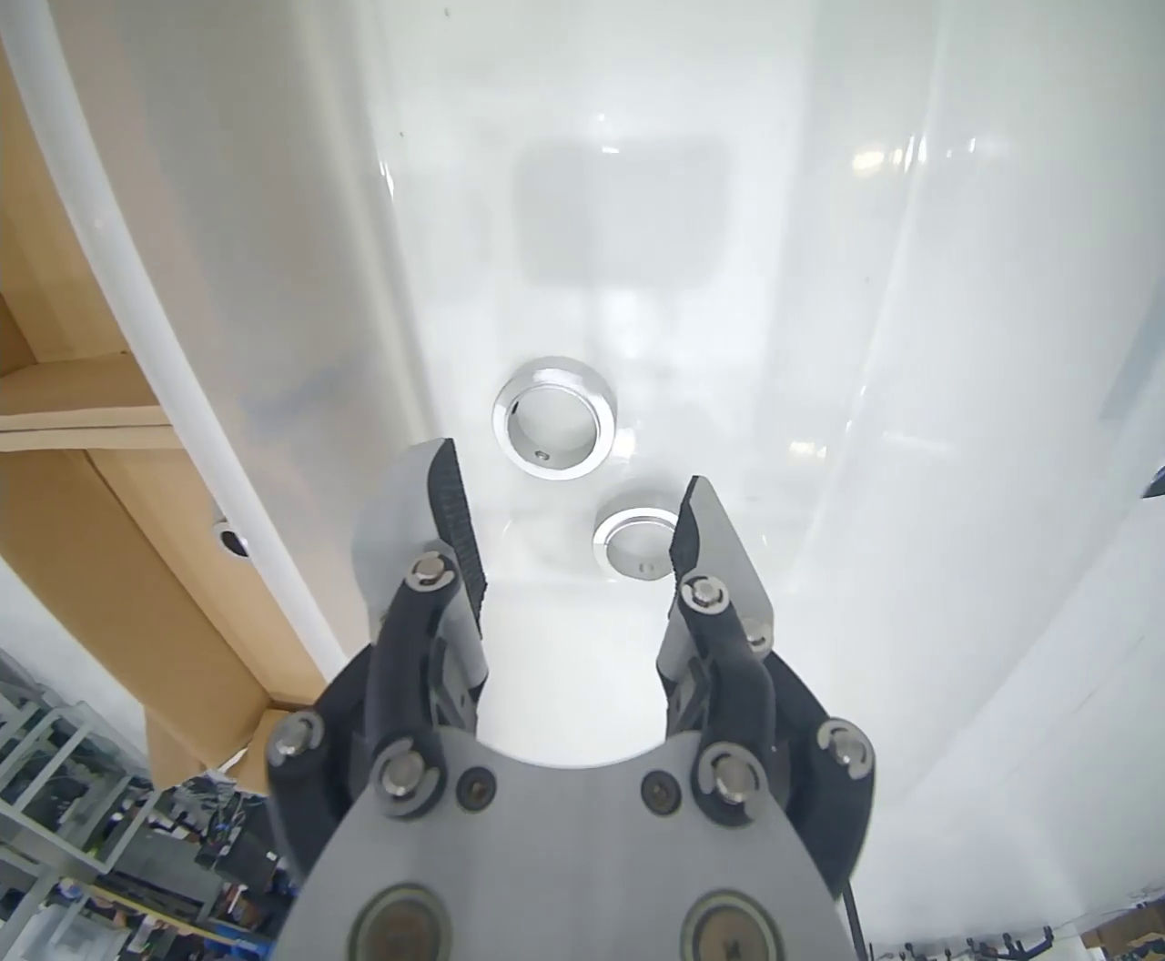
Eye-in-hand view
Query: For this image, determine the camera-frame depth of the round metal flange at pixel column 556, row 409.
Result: I'd estimate 182 millimeters.
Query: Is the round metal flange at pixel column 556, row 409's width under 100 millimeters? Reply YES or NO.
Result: YES
